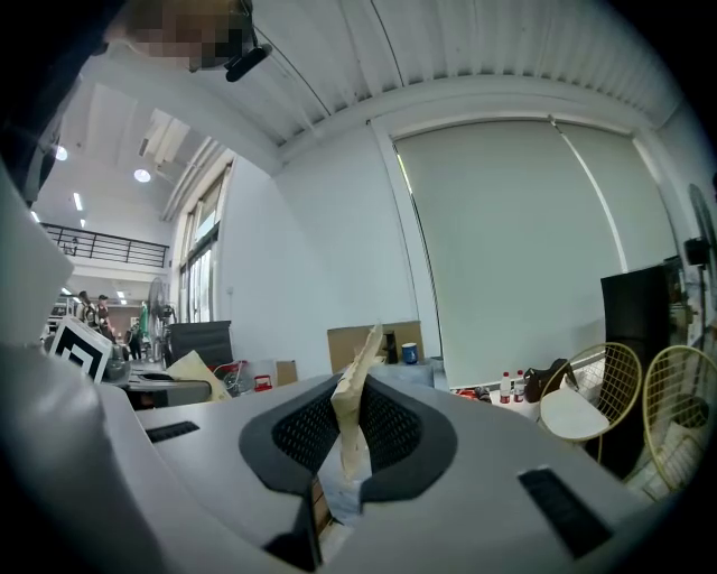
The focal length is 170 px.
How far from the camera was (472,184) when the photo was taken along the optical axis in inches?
39.43

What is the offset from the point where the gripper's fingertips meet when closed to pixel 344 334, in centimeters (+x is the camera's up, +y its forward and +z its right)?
(-24.5, 96.2, -7.6)

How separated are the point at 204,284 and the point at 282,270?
237.5cm

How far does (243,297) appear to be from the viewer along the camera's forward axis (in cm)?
152.8

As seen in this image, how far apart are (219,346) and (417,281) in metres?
1.528

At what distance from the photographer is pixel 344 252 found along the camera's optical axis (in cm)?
114.3

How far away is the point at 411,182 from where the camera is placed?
1174 millimetres

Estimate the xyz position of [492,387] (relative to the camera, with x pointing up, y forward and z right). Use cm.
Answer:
(-65.7, 85.0, 89.8)

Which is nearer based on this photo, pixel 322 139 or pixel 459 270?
pixel 459 270

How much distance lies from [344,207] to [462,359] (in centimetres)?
132.7

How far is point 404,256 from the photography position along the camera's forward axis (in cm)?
99.4

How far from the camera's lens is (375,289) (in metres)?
1.039

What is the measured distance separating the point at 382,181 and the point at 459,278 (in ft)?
2.834

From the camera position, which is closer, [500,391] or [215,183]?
[500,391]

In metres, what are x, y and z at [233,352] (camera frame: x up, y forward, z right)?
(-0.706, 1.556, -1.363)

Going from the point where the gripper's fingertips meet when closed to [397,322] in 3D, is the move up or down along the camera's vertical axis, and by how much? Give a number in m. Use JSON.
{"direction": "down", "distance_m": 0.145}

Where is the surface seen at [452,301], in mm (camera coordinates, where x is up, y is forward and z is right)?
(-80, 1006, 611)

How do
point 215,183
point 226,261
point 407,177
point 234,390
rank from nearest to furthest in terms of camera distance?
point 234,390, point 407,177, point 226,261, point 215,183

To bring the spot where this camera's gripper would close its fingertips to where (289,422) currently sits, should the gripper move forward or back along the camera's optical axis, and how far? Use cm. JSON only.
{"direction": "back", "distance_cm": 5.4}

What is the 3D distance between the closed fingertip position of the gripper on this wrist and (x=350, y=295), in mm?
994

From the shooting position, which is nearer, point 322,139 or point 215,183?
point 322,139

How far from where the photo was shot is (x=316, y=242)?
4.052 ft

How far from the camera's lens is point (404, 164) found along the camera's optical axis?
120.8cm

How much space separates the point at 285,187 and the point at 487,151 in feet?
6.100

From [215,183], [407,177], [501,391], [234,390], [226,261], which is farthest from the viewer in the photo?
[215,183]

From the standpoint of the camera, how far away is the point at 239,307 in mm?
1548

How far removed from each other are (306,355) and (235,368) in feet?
1.837
